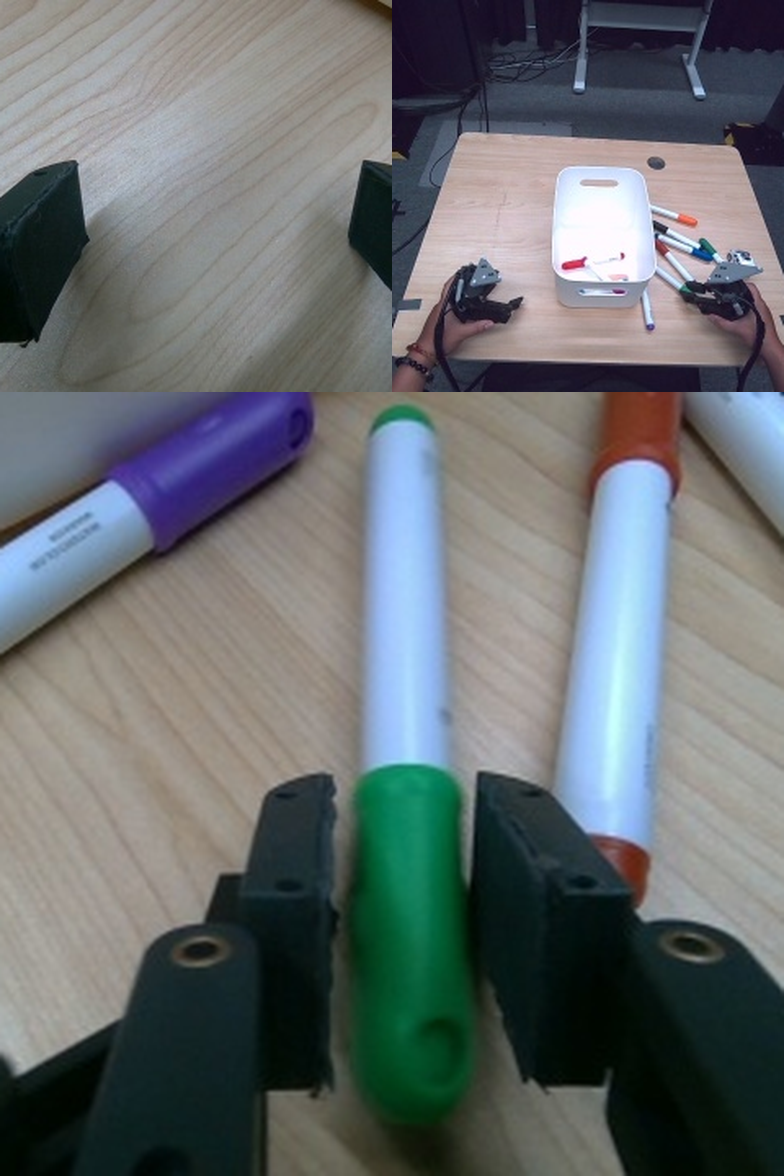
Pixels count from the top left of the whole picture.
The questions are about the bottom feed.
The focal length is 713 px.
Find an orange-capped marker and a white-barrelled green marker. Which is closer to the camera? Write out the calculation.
Orange-capped marker: at (615, 638), depth ≈ 12.1 cm
White-barrelled green marker: at (402, 932), depth ≈ 8.0 cm
Depths: 8.0 < 12.1
Answer: white-barrelled green marker
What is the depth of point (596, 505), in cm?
14.2
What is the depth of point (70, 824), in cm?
11.9
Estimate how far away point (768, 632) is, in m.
0.136
